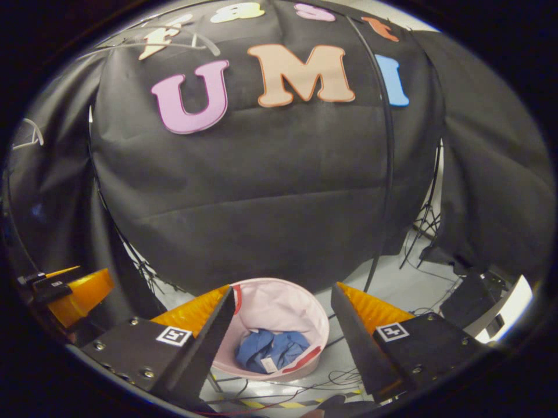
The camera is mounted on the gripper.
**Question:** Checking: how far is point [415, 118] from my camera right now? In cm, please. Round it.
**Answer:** 53 centimetres.

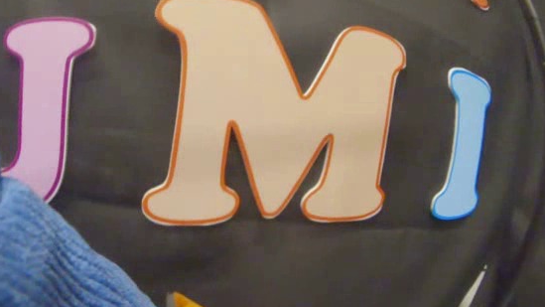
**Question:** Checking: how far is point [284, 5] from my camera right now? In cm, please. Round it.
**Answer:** 37 centimetres.

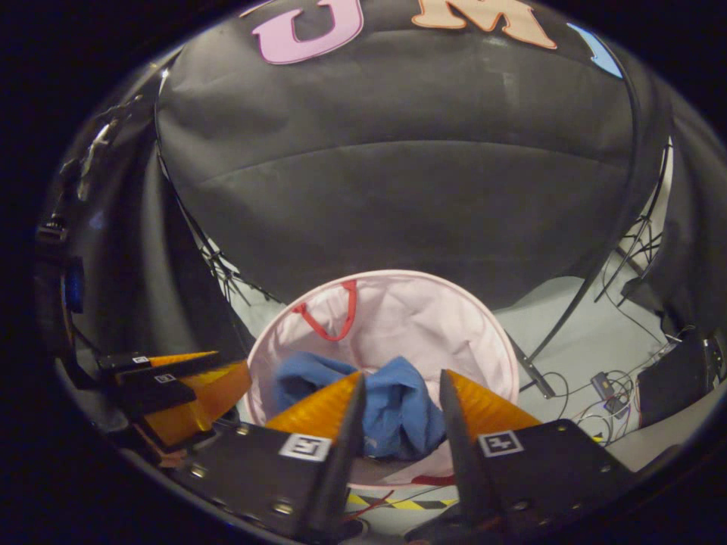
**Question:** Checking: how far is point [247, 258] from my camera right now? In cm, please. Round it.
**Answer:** 72 centimetres.

